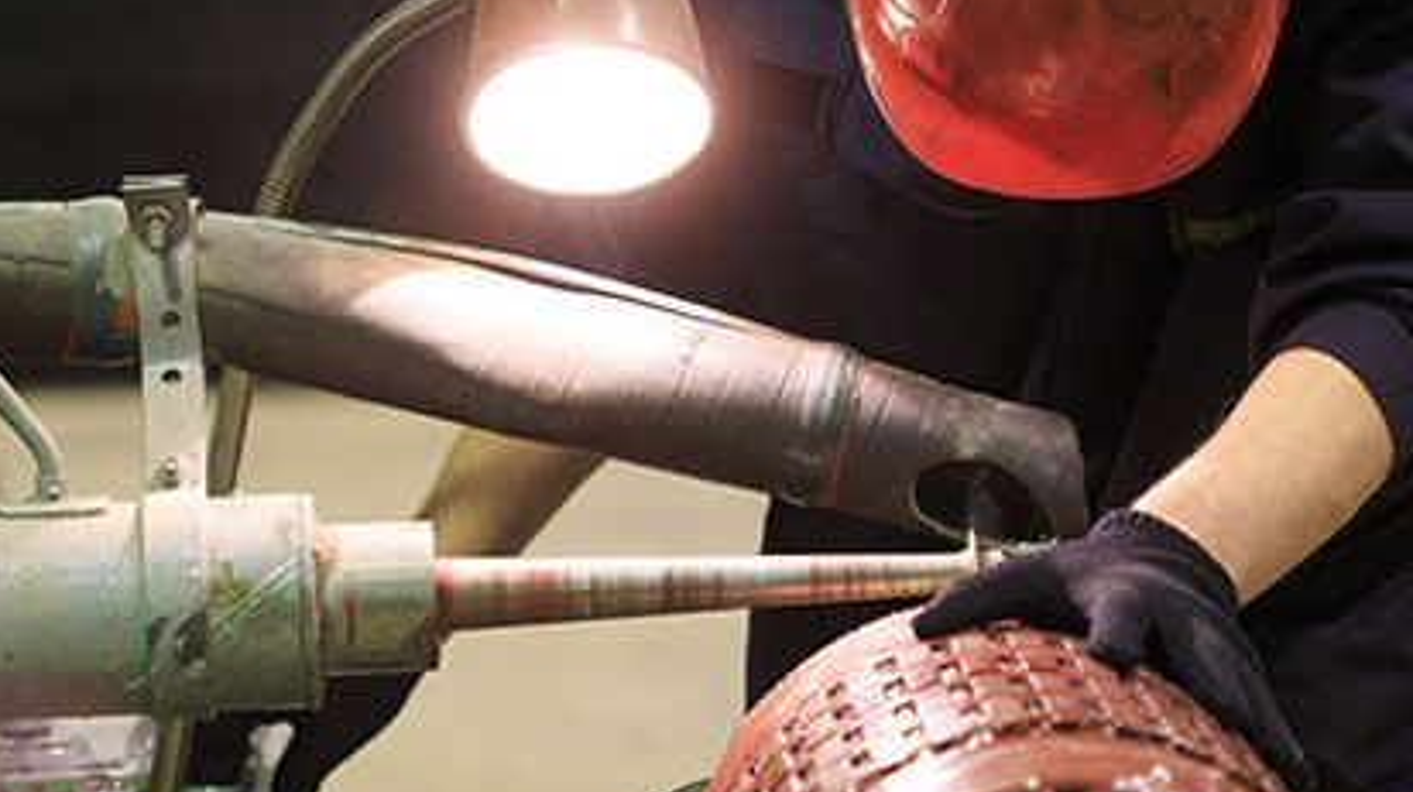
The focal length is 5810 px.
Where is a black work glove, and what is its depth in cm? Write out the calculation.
Position in the image: (1136, 622)
Edges: (1006, 560), (1311, 766)
Apparent span = sqrt((1311 - 1006)^2 + (766 - 560)^2) = 368 px
Physical span: about 16.5 cm
Distance from the camera = focal length * physical span / apparent span = 5810 * 16.5 / 368 = 260.5 cm
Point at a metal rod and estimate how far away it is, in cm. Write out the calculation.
Position in the image: (684, 584)
Edges: (437, 591), (986, 564)
Apparent span = sqrt((986 - 437)^2 + (591 - 564)^2) = 550 px
Physical span: about 26.2 cm
Distance from the camera = focal length * physical span / apparent span = 5810 * 26.2 / 550 = 276.8 cm
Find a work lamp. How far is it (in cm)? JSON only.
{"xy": [533, 60], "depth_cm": 272.6}
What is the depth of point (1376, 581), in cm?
304.0
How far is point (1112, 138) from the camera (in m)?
2.867
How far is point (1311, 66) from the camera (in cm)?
300.2
